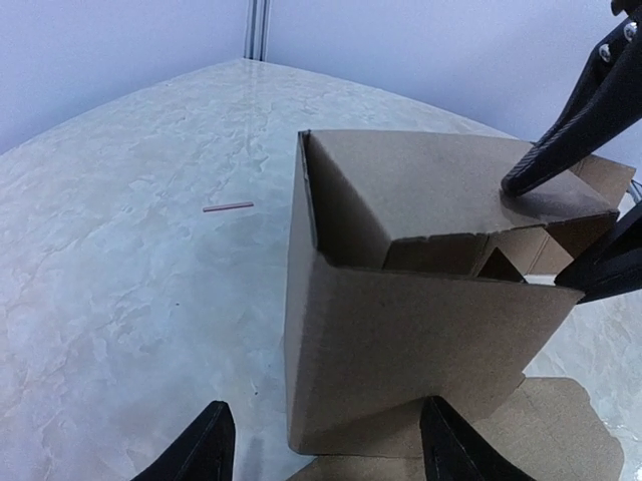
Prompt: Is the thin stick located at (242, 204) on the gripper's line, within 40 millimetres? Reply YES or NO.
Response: NO

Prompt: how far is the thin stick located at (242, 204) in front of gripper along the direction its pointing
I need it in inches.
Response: 7

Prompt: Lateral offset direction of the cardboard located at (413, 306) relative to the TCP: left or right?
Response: right

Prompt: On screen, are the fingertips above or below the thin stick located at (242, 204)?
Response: below

